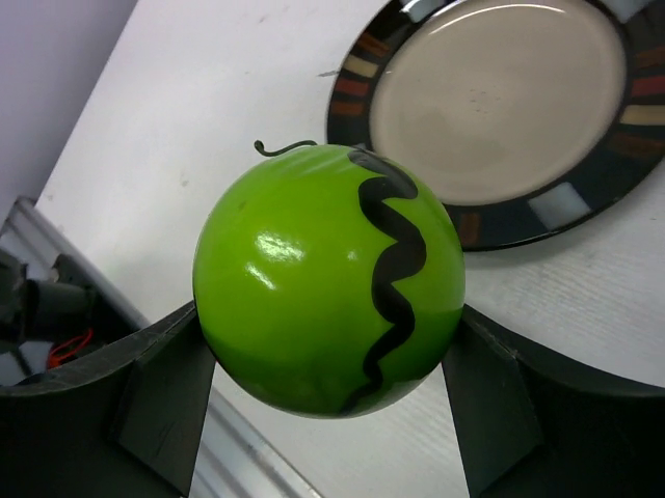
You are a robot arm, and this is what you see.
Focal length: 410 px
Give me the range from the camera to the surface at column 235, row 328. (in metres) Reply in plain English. Around 0.102 m.
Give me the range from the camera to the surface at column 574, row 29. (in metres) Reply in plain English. Around 0.242 m.
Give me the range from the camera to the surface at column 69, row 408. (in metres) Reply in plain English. Around 0.063 m.
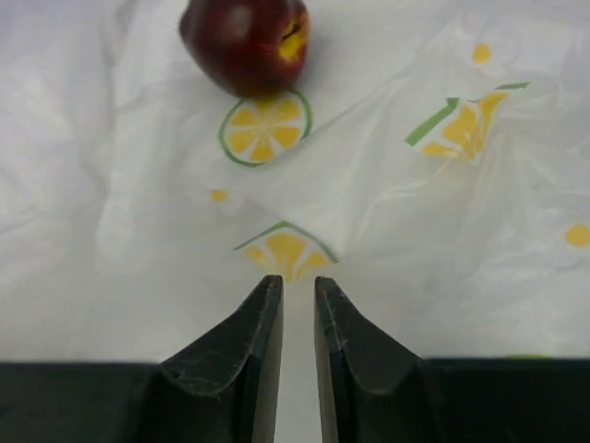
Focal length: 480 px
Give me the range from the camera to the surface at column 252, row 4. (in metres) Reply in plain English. Around 0.269 m.
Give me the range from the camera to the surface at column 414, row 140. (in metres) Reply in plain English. Around 0.278 m.
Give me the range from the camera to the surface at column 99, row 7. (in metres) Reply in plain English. Around 0.413 m.
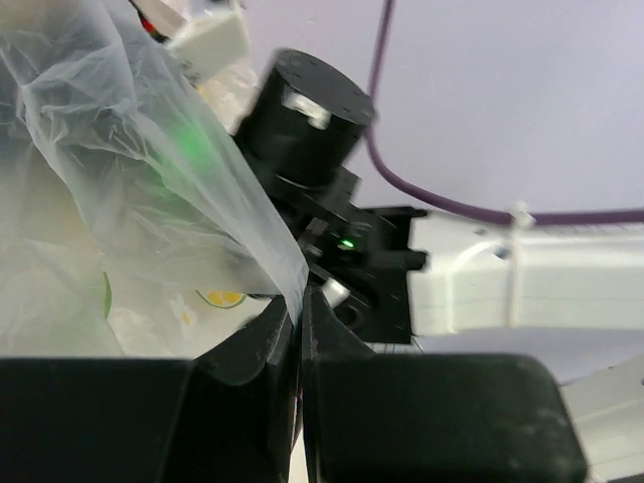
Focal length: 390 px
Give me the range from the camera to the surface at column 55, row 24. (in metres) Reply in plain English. Around 0.166 m.
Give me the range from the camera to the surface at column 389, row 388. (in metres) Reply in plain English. Around 0.032 m.
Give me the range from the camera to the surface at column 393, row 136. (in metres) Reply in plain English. Around 0.497 m.
